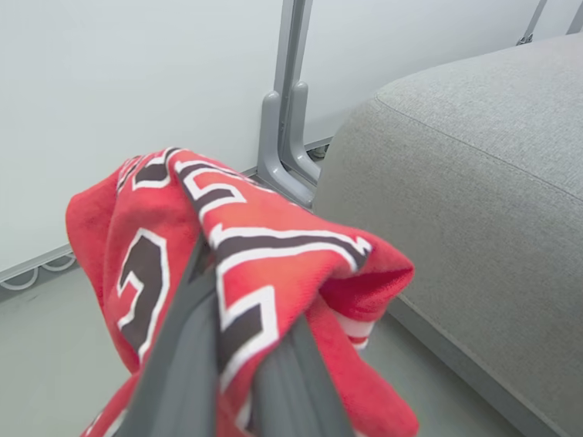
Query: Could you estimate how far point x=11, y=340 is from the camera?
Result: 52 centimeters.
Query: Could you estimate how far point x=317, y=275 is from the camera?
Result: 7 centimeters.
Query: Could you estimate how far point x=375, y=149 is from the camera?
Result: 48 centimeters.
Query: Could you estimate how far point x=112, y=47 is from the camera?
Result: 45 centimeters.
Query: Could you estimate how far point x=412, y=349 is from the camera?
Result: 61 centimeters.
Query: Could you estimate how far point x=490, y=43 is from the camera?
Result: 123 centimeters.
